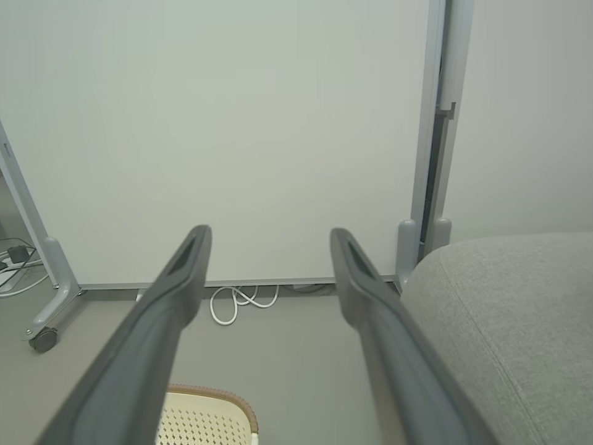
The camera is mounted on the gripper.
- Hey, which is nearer the camera, point [587, 241] or point [455, 52]?
- point [587, 241]
- Find the depth of point [84, 138]. I need it in metres.
- 0.664 metres
- Can you tell how far point [70, 118] is from the camera (metres)?
- 0.644 metres
- Does point [269, 321] or point [334, 48] sit farther from the camera?
- point [269, 321]
- Estimate the distance from the camera to point [392, 371]. I need it in metres.
- 0.062 metres
- What is the Euclidean distance between point [455, 52] and point [70, 118] (metres)?
- 0.828 metres
- I'd like to know the distance between point [392, 371] and point [334, 48]. I need it in metres.
- 0.640 metres
